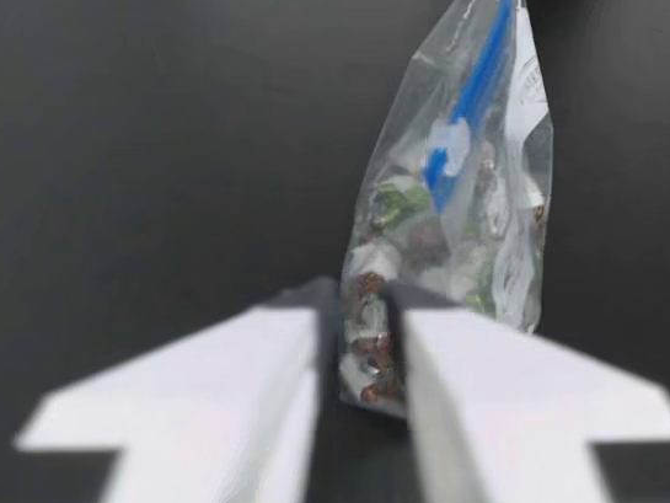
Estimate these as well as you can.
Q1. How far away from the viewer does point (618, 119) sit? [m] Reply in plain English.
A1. The distance between the lens and point (618, 119) is 0.402m.

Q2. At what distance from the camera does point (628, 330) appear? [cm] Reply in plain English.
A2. From the lens, point (628, 330) is about 32.3cm away.

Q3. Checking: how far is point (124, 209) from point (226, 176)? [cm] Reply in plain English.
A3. From point (124, 209) to point (226, 176) it is 4.9cm.

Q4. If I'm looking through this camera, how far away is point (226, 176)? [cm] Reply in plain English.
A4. The range from the camera to point (226, 176) is 37.5cm.

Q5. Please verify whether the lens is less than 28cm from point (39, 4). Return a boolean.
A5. False

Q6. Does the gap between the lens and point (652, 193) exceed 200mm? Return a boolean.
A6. True

